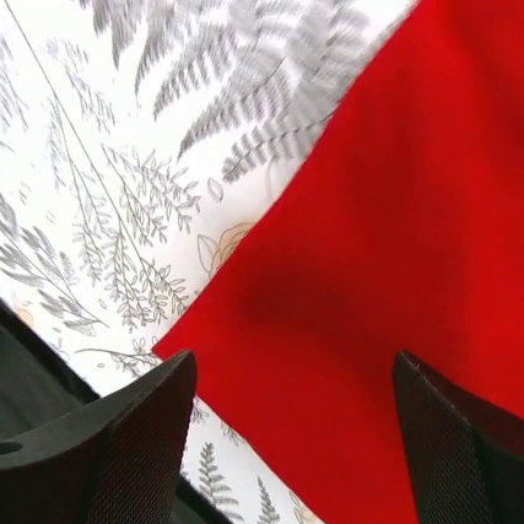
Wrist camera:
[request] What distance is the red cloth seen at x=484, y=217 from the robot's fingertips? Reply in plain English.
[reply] From the end effector fingertips to the red cloth seen at x=484, y=217 it is 7.4 cm.
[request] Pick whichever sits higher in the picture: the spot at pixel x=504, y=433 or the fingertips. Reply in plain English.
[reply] In the picture, the fingertips appear higher than the spot at pixel x=504, y=433.
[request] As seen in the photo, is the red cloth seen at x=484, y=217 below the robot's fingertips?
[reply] No.
